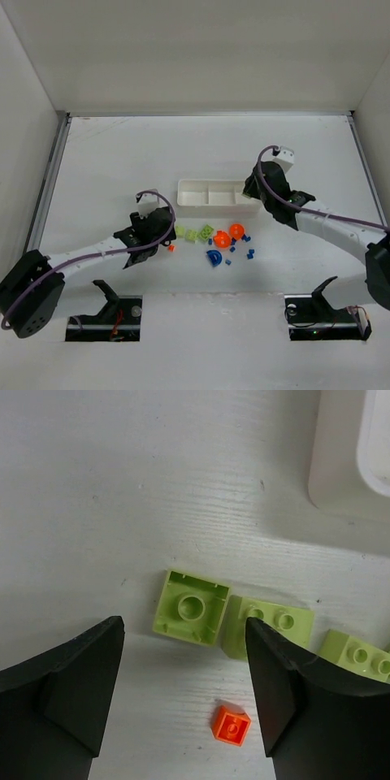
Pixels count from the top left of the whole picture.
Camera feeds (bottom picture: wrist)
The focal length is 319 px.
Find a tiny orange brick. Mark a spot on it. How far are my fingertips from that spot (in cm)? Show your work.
Where the fingertips would meet: at (188, 624), depth ~ 14.9 cm
Tiny orange brick: at (232, 725), depth ~ 17.1 cm
Forward = object depth - fingertip depth = 17.1 - 14.9 = 2.2 cm
Right of the fingertips ~ 2.3 cm
Down from the fingertips ~ 5.7 cm
Total distance = sqrt(forward**2 + right**2 + down**2) = sqrt(2.2**2 + 2.3**2 + 5.7**2) = 6.5 cm
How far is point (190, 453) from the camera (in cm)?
16.7
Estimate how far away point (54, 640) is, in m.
0.163
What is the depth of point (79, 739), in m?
0.097
